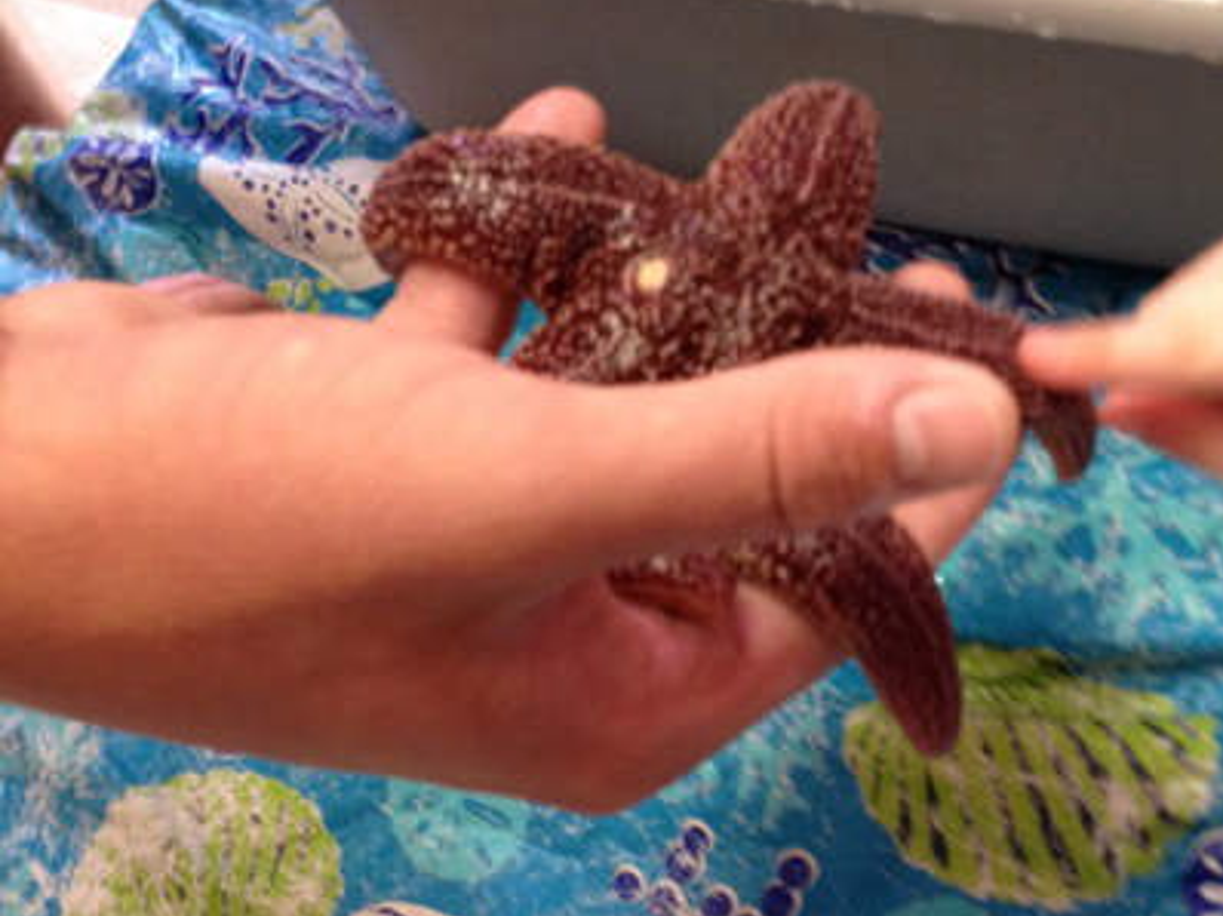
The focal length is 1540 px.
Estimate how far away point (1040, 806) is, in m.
0.26
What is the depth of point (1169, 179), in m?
0.27
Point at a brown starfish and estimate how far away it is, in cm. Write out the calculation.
Pixel: (726, 311)
Endpoints: (450, 133), (960, 705)
Apparent size = sqrt((960 - 450)^2 + (705 - 133)^2) = 766 px
Physical size ≈ 9.5 cm
Depth = focal length * physical size / apparent size = 1540 * 9.5 / 766 = 19.1 cm
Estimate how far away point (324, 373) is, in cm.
15.5
